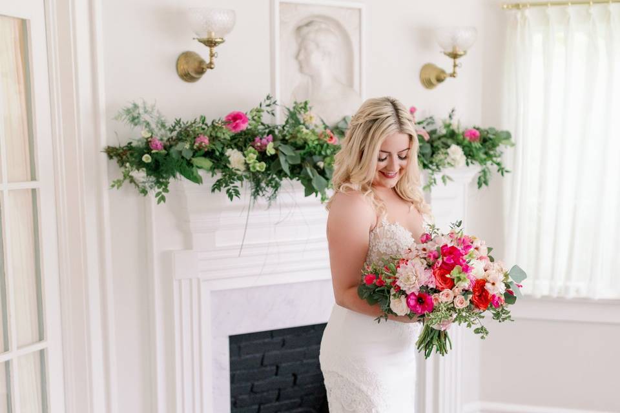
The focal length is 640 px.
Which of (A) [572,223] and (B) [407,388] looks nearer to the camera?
(B) [407,388]

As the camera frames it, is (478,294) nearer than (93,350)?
Yes

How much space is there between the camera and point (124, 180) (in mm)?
2951

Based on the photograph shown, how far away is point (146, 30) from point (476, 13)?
1.95 meters

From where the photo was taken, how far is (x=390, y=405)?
94.8 inches

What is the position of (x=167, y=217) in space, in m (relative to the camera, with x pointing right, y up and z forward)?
(-0.69, -0.05, 3.09)

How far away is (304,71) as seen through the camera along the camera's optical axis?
3.34 metres

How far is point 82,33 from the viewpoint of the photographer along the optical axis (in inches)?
110

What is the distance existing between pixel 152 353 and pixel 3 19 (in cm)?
165

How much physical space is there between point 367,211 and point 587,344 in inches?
89.0

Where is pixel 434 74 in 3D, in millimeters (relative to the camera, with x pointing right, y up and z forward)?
(709, 753, 3639)

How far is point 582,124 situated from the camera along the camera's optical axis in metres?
3.65

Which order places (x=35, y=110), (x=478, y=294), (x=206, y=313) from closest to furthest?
(x=478, y=294)
(x=35, y=110)
(x=206, y=313)

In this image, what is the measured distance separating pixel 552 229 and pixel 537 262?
0.70ft

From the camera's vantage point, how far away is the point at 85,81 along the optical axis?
2818mm

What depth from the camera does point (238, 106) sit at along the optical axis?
3.20 m

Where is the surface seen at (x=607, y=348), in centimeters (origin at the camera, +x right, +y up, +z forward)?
(180, -86, 386)

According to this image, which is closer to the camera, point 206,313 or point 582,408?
point 206,313

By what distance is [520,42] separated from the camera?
3686mm

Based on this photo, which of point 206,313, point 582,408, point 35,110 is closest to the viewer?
point 35,110

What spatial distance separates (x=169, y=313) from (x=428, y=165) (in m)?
1.55

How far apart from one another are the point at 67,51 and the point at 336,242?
147 cm

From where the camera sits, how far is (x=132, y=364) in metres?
3.11
